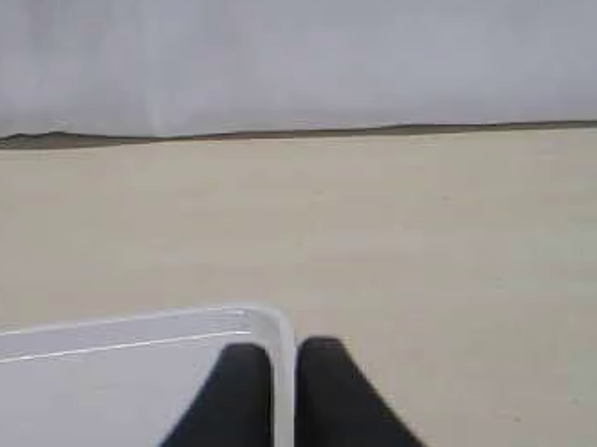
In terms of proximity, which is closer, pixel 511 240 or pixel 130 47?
pixel 511 240

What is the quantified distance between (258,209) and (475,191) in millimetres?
143

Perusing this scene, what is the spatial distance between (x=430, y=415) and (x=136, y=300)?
0.606 feet

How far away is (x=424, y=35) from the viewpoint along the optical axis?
0.647m

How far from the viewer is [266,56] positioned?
65.6cm

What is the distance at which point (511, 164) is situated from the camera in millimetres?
624

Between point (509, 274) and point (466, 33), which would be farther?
point (466, 33)

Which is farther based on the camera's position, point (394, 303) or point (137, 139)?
point (137, 139)

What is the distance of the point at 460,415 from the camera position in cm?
40.9

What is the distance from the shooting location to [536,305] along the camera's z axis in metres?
0.480

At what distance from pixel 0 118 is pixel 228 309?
31.4 cm

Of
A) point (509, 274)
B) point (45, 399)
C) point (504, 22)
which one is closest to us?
point (45, 399)

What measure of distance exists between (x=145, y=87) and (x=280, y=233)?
0.185 meters

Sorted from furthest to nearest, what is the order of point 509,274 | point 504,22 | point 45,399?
point 504,22, point 509,274, point 45,399

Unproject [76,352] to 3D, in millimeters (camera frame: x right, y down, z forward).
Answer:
(-115, 67, 457)

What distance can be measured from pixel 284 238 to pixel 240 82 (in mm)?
163

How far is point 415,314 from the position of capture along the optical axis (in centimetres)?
47.9

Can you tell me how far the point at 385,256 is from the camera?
0.531 m

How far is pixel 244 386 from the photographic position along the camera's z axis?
0.100 m

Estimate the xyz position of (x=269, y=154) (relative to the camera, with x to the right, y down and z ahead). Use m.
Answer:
(-0.022, -0.052, 0.661)

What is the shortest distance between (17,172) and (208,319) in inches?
10.49

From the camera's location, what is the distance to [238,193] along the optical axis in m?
0.610

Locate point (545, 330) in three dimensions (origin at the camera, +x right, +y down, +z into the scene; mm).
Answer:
(124, 54, 461)
